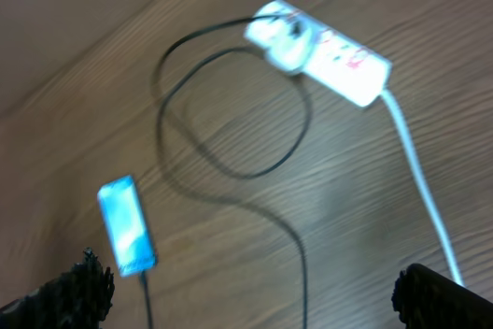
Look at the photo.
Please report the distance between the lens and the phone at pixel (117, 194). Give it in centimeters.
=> Roughly 51.9 cm.
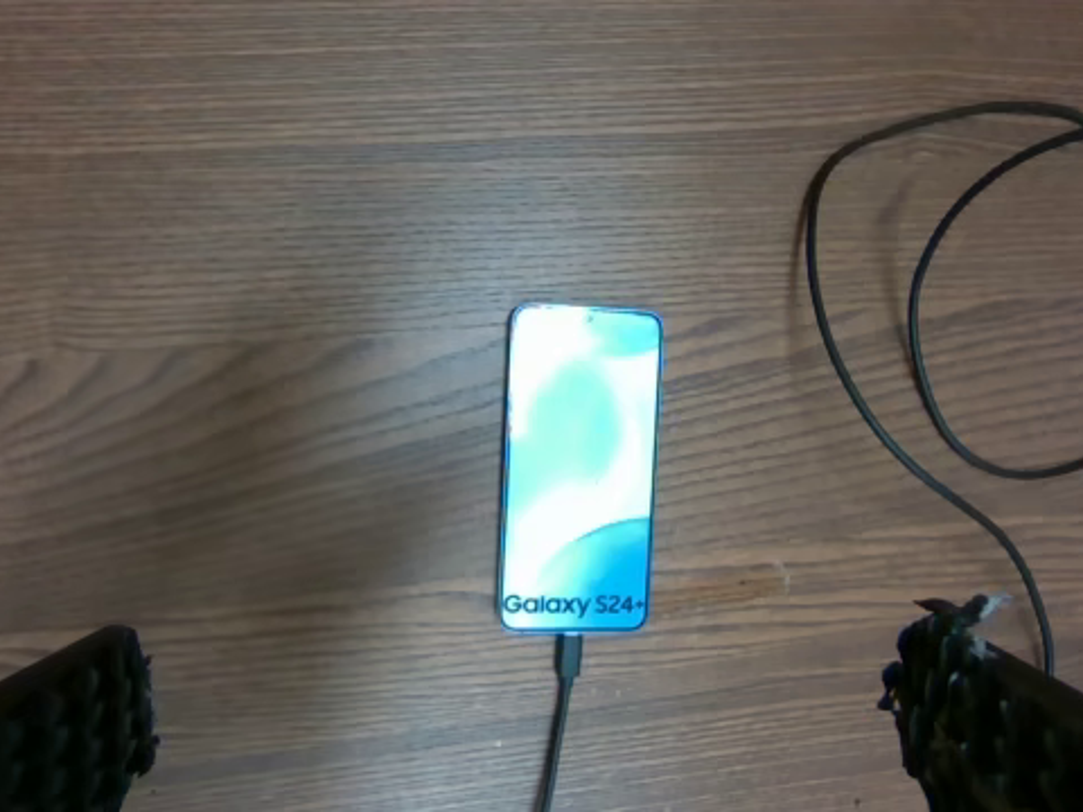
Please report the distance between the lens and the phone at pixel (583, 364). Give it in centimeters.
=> Roughly 35.3 cm.
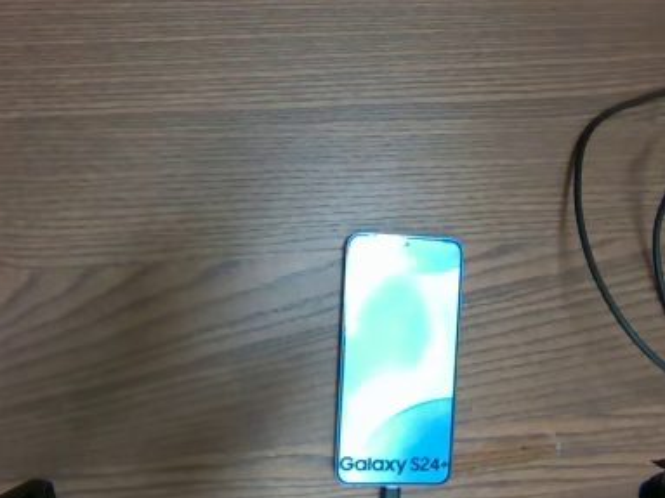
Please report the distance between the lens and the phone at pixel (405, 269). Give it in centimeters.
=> Roughly 35.3 cm.
